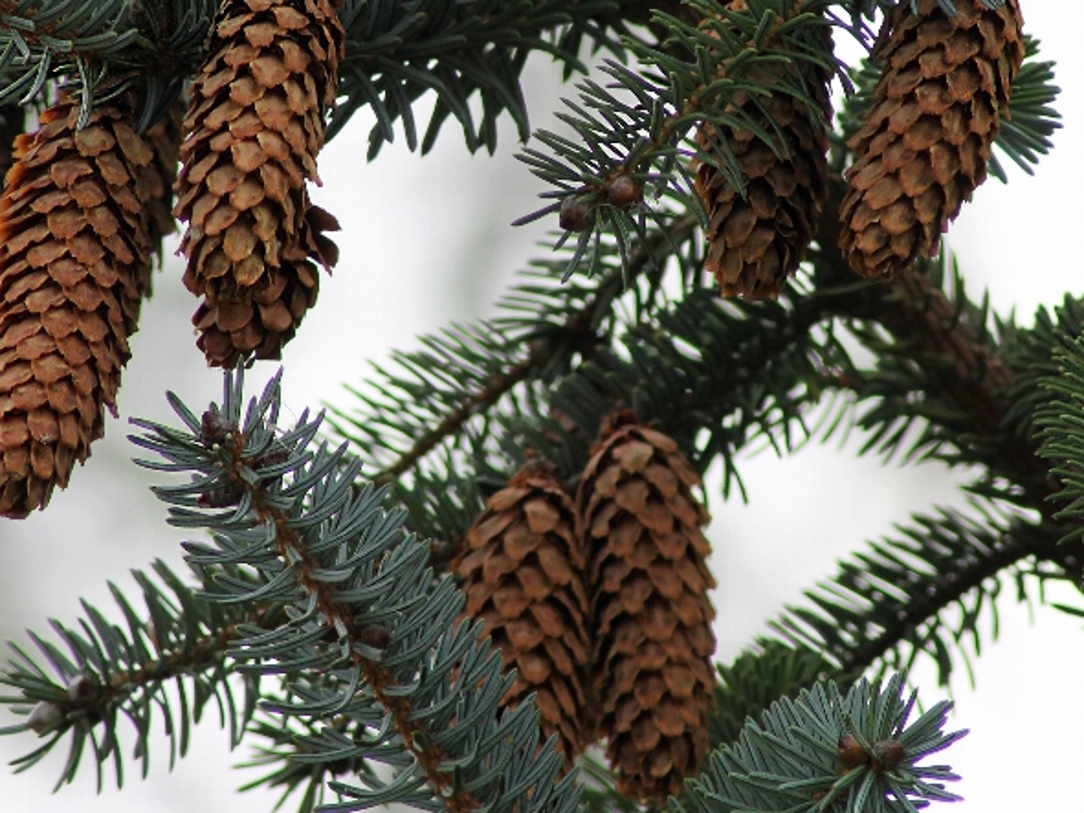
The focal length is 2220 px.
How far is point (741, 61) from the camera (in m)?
0.440
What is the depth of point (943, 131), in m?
0.437
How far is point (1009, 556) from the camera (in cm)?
56.4
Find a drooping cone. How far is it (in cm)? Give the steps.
Pixel: (59, 300)
Edges: (8, 512), (110, 105)
Size in pixels = √((110 − 8)² + (512 − 105)²) = 420 px
Actual size ≈ 8.2 cm
Depth = focal length × actual size ÷ size in pixels = 2220 × 8.2 ÷ 420 = 43.3 cm
